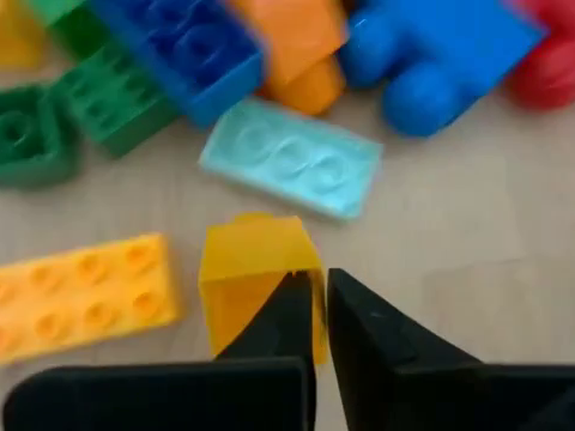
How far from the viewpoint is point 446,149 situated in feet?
0.566

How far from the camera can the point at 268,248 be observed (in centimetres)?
11.2

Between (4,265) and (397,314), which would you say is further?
(4,265)

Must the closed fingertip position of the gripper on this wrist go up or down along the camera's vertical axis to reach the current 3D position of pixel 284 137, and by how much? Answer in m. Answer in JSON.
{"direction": "up", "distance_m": 0.051}

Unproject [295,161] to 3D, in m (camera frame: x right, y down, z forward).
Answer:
(0.003, -0.022, 0.158)

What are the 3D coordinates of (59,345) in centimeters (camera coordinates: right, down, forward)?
(-7.4, 4.2, 12.5)

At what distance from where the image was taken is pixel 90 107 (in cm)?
14.4

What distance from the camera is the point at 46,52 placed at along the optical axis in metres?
0.168

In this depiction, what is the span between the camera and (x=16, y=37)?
5.98 inches

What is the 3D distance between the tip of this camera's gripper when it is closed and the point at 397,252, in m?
0.063

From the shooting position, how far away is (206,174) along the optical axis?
0.163 meters

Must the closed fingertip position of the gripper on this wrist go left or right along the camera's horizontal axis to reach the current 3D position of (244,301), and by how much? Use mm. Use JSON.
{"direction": "left", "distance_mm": 21}

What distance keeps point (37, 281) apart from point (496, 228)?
6.98 inches

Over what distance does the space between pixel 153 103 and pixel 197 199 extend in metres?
0.041

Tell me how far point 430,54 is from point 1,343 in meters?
0.182

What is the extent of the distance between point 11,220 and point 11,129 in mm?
38

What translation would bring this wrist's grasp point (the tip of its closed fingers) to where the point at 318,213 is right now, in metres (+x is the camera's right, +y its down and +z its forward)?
(0.003, -0.020, 0.053)

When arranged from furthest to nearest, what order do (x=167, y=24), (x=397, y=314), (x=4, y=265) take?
1. (x=4, y=265)
2. (x=167, y=24)
3. (x=397, y=314)

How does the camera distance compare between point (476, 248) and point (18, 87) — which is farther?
point (476, 248)

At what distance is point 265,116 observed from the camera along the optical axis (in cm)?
15.9

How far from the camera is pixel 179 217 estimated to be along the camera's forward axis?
0.521 feet

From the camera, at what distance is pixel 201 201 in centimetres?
16.1

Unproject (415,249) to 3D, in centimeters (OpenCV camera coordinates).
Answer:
(5.3, 1.4, 16.2)

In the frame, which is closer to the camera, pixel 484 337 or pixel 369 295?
pixel 369 295

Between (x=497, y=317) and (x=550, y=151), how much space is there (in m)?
0.080

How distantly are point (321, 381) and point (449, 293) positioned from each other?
6.2 centimetres

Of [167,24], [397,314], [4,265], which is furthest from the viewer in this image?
[4,265]
